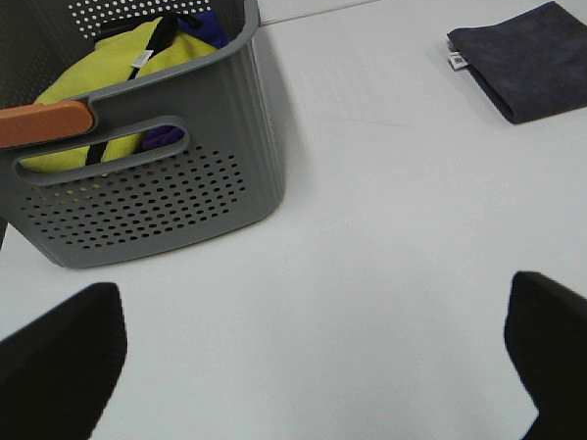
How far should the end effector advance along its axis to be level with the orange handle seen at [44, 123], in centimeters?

Approx. 18.5 cm.

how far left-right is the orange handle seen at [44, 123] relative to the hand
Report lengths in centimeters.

15.7 cm to the left.

